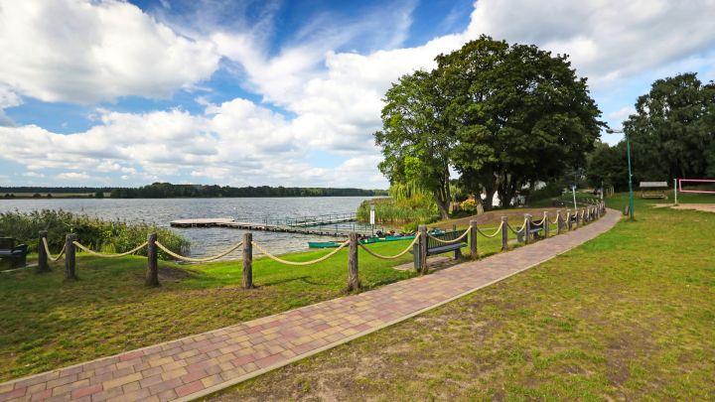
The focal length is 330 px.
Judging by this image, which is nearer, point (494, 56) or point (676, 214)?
point (676, 214)

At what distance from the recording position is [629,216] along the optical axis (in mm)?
24016

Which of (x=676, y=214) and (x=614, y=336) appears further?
(x=676, y=214)

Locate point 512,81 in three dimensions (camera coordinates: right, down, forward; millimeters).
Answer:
(12881, -9877, 27750)

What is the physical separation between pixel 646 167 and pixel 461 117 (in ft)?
128

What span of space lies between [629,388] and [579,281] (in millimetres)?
4915

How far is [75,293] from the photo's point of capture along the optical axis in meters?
7.33

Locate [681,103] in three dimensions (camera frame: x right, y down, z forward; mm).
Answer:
(44395, -13325, 45844)

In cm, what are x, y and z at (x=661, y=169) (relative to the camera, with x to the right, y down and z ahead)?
(4406, -460, 4847)

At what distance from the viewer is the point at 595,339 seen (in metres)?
4.77

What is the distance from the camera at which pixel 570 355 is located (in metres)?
4.30

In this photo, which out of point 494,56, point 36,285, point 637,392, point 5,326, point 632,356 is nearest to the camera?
point 637,392

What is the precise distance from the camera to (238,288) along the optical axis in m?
7.73

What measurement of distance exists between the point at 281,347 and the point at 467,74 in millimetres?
31817

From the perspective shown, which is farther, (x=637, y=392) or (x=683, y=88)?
(x=683, y=88)

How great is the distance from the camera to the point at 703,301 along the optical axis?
20.7 feet

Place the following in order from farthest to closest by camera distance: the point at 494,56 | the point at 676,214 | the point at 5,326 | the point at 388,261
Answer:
the point at 494,56, the point at 676,214, the point at 388,261, the point at 5,326

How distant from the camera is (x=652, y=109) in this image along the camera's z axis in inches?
1870

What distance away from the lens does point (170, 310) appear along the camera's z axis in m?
6.32

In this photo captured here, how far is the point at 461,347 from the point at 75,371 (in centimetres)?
489

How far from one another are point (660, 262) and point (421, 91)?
84.4 feet

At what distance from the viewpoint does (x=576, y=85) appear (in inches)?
1157

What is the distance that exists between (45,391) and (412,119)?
104 ft
